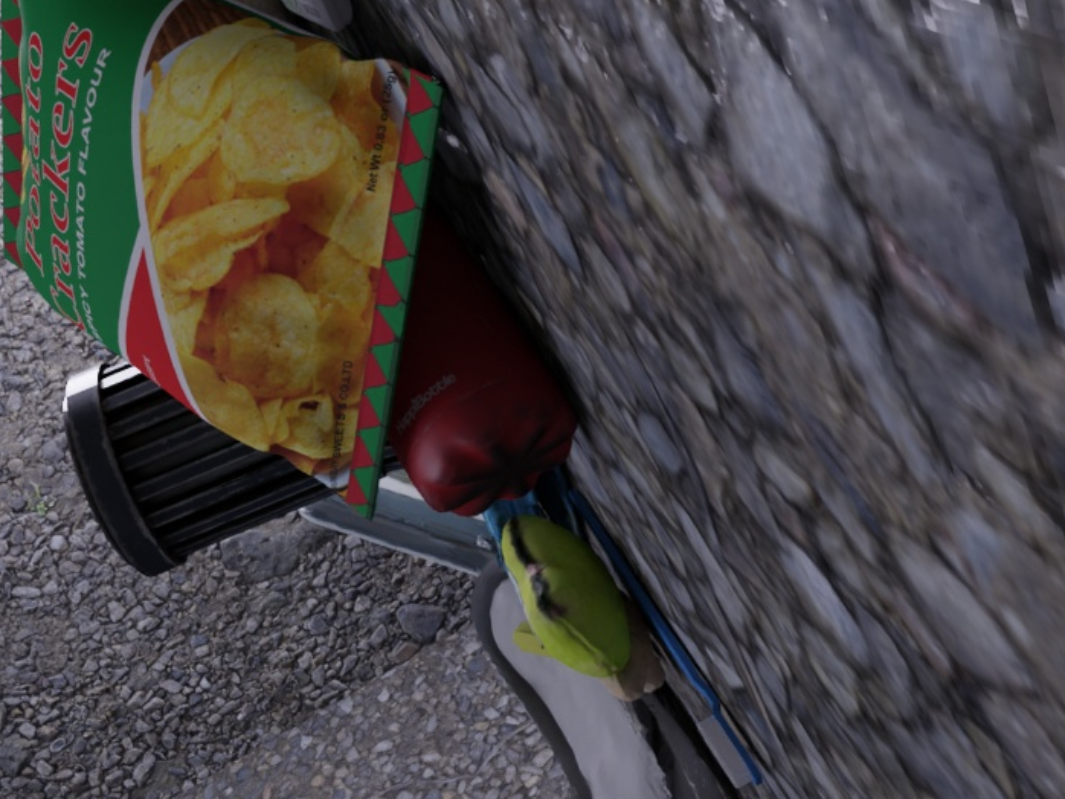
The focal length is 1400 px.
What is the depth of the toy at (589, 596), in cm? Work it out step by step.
Opposite edges: (512, 517), (634, 700)
Actual span: about 11.1 cm
Apparent span = sqrt((634 - 512)^2 + (700 - 517)^2) = 220 px
Distance from the camera = focal length * actual span / apparent span = 1400 * 11.1 / 220 = 70.6 cm
